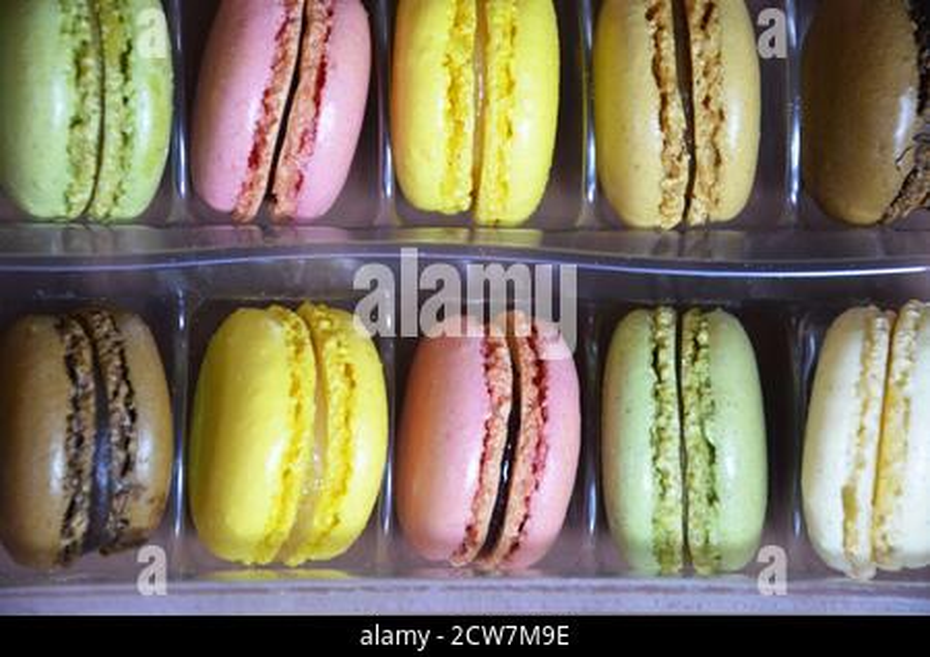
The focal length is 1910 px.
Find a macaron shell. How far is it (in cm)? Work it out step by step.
Pixel: (846, 439)
Opposite edges: (835, 567), (856, 308)
Apparent size = √((856 − 835)² + (567 − 308)²) = 260 px
True size ≈ 4.5 cm
Distance from the camera = focal length × true size ÷ apparent size = 1910 × 4.5 ÷ 260 = 33.1 cm
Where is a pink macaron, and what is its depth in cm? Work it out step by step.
Pixel: (488, 443)
Opposite edges: (474, 565), (507, 315)
Apparent size = √((507 − 474)² + (565 − 315)²) = 252 px
True size ≈ 4.3 cm
Distance from the camera = focal length × true size ÷ apparent size = 1910 × 4.3 ÷ 252 = 32.6 cm
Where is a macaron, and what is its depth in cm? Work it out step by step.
Pixel: (683, 443)
Opposite edges: (674, 310), (699, 573)
Apparent size = √((699 − 674)² + (573 − 310)²) = 264 px
True size ≈ 4.6 cm
Distance from the camera = focal length × true size ÷ apparent size = 1910 × 4.6 ÷ 264 = 33.3 cm
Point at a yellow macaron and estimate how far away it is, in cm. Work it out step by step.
Pixel: (286, 436)
Opposite edges: (267, 562), (304, 304)
Apparent size = √((304 − 267)² + (562 − 304)²) = 261 px
True size ≈ 4.4 cm
Distance from the camera = focal length × true size ÷ apparent size = 1910 × 4.4 ÷ 261 = 32.2 cm
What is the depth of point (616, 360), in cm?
33.8
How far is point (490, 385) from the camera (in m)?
0.327
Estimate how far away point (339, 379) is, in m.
0.326
